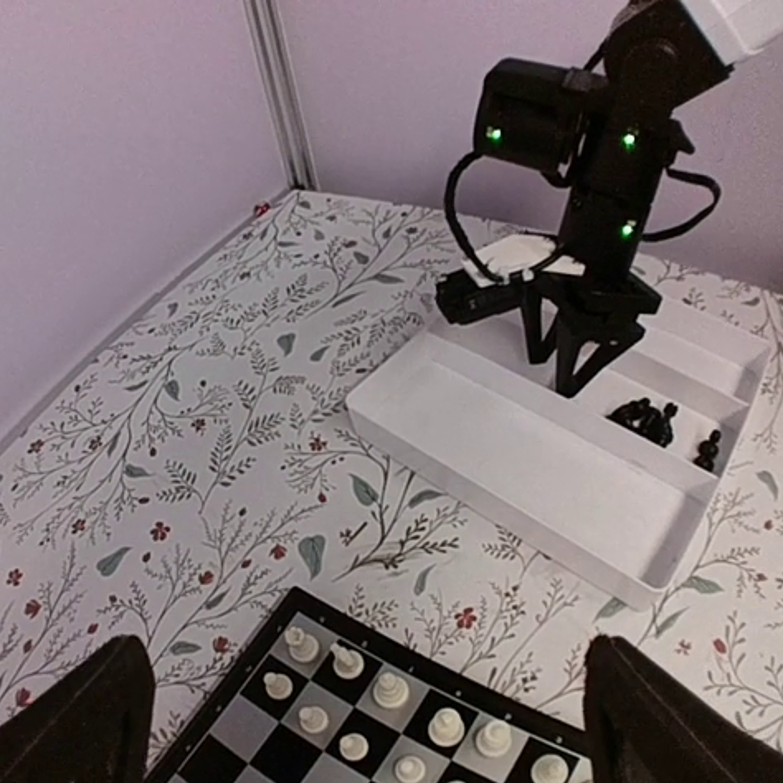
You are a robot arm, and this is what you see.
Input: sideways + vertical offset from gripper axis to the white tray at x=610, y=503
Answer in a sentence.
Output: The alignment correction needed for the white tray at x=610, y=503 in the tool frame is 17.1 centimeters right and 14.2 centimeters down.
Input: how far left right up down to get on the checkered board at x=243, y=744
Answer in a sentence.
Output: To aim the arm at the checkered board, jog it 7.1 centimeters left and 21.6 centimeters down.
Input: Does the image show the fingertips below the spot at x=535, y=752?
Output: No.
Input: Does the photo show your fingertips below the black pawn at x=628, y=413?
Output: Yes.
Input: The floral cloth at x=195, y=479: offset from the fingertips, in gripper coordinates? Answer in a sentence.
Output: Using the gripper's own axes, the move from the fingertips to the floral cloth at x=195, y=479 is 13.8 centimeters left, 16.6 centimeters down and 30.0 centimeters forward.
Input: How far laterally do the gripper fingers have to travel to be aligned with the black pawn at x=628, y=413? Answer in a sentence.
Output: The lateral move that lines the hand up with the black pawn at x=628, y=413 is 20.0 centimeters right.
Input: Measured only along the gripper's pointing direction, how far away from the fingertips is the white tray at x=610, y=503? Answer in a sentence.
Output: The gripper's remaining advance to be level with the white tray is 23.4 centimeters.
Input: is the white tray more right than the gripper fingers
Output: yes
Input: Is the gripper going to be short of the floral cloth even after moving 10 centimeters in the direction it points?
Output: yes
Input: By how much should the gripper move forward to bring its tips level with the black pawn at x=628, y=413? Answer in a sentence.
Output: Depth-wise, along the approach, the black pawn at x=628, y=413 lies in front of the fingers by 29.1 centimeters.
